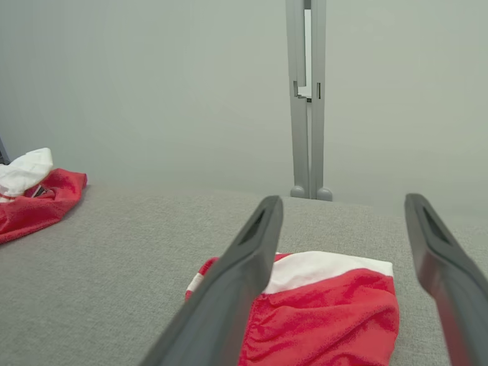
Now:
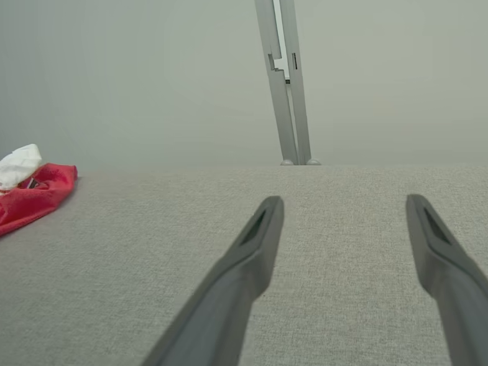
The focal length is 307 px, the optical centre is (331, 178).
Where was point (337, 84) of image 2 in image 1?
[358, 117]
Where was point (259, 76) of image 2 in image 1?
[279, 99]
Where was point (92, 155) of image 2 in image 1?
[104, 157]
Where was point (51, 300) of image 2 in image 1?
[40, 332]
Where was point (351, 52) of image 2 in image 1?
[376, 88]
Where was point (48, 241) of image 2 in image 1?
[46, 258]
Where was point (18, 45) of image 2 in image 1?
[47, 41]
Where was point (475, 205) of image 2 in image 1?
out of view
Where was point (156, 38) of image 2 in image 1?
[184, 52]
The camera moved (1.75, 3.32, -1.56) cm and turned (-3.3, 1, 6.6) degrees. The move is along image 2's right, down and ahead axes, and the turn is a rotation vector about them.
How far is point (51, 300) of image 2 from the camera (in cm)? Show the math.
Match in image 1: (40, 332)
Lens distortion: too large to triangulate
Estimated depth ≈ 26.3 cm
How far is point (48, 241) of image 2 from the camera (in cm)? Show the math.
Match in image 1: (46, 258)
Lens distortion: too large to triangulate
Estimated depth ≈ 33.9 cm
